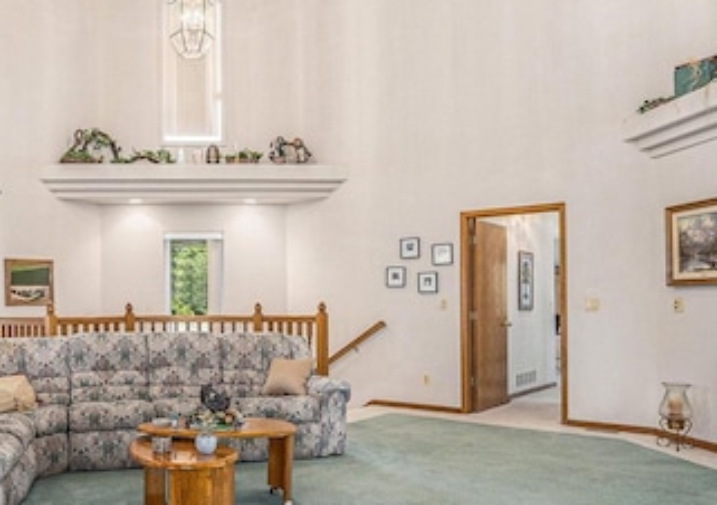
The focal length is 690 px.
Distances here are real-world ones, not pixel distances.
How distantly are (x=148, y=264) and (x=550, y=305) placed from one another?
599cm

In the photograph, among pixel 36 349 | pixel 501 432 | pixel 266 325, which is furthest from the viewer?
pixel 266 325

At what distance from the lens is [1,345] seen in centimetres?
526

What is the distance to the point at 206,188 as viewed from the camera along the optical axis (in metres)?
8.79

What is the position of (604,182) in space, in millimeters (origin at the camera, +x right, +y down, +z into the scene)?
(2371, -671, 7599)

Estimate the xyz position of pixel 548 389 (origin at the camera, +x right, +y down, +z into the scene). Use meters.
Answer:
(2.66, 2.04, 10.60)

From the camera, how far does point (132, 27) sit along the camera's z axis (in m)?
9.31

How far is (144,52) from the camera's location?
9.32 m

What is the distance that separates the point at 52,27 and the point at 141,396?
5556 millimetres

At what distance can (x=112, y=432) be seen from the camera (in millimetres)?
5043

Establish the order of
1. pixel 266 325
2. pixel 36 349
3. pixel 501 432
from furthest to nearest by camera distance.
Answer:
pixel 266 325
pixel 501 432
pixel 36 349

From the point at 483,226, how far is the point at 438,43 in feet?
7.33

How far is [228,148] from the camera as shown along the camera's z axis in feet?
31.1

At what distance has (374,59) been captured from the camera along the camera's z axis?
9.12 m

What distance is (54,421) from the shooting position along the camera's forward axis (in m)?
4.82

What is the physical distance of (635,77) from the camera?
24.5 feet

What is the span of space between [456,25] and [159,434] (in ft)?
21.0

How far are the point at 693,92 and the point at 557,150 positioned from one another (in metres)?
1.65

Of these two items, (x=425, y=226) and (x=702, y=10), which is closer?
(x=702, y=10)

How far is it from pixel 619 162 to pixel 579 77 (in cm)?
100

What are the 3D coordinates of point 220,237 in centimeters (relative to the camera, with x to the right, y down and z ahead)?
(-199, -20, 957)

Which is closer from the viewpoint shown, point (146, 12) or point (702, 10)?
point (702, 10)

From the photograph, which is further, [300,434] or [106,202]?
[106,202]
